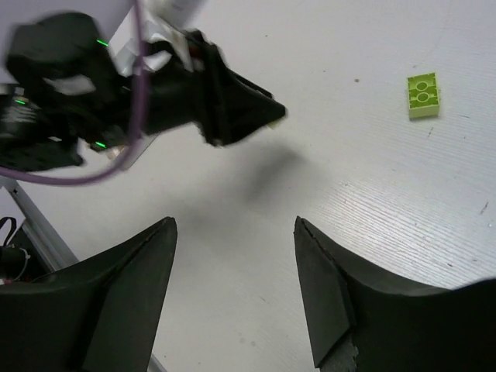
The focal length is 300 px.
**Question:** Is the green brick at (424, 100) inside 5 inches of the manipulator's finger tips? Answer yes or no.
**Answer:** No

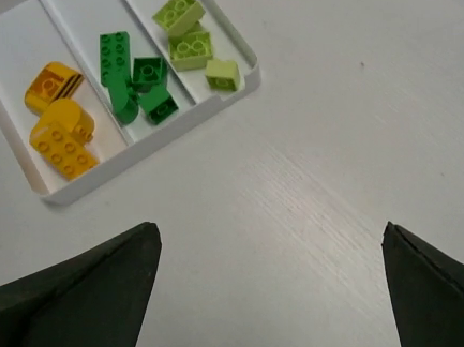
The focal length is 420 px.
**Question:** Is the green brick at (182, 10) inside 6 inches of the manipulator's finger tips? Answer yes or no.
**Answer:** No

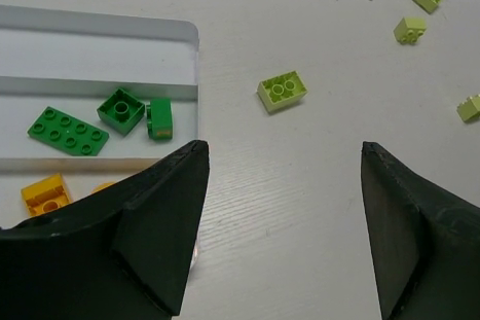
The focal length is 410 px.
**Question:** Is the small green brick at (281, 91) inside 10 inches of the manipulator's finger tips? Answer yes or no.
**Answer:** No

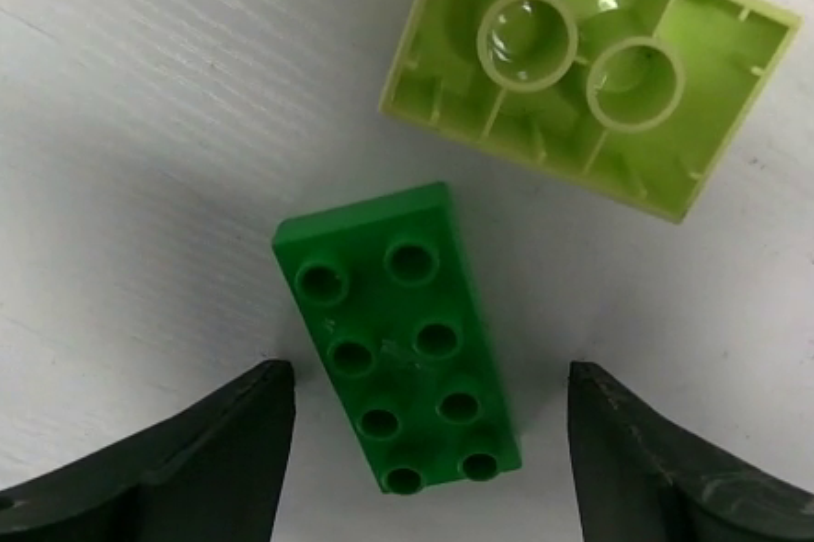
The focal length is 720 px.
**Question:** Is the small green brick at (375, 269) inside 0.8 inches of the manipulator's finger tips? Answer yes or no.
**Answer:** No

